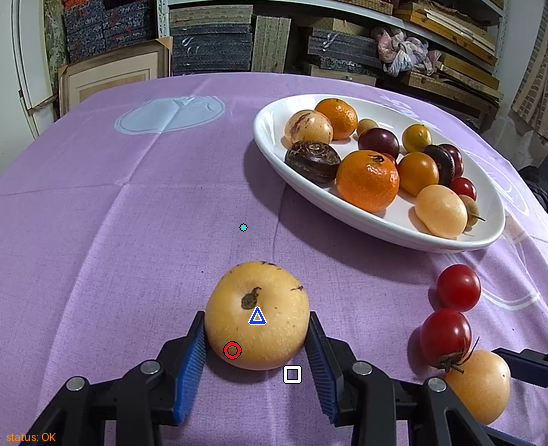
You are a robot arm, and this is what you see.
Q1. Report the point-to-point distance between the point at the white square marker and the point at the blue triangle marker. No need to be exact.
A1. 4 cm

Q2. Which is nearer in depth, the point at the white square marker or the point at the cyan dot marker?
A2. the point at the white square marker

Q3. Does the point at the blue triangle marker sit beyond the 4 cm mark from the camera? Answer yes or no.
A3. yes

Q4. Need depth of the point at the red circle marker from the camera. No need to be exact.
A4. 9 cm

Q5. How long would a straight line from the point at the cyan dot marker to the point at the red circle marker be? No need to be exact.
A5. 9 cm

